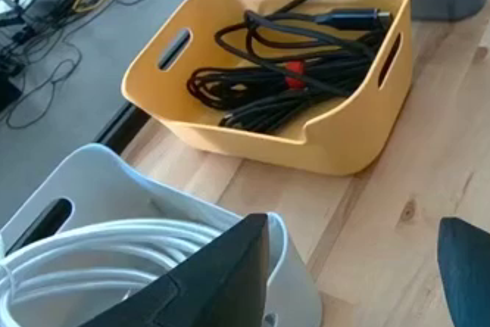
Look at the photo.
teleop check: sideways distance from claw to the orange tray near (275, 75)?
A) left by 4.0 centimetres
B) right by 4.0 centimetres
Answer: A) left by 4.0 centimetres
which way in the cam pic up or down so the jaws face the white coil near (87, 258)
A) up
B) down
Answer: B) down
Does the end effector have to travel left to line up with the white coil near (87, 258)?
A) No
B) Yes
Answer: B) Yes
